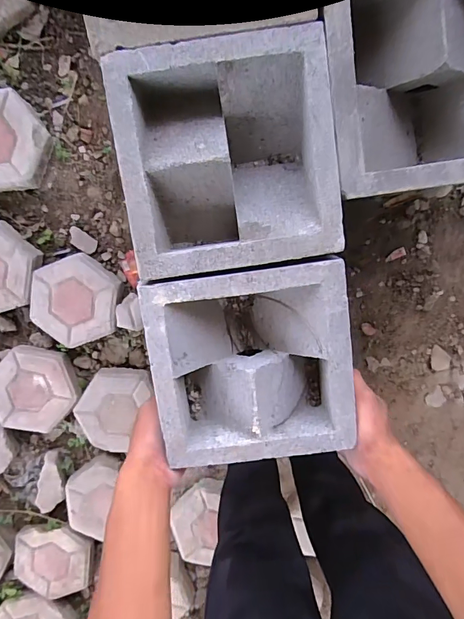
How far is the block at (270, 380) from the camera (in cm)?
43.6
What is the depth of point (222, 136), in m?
0.364
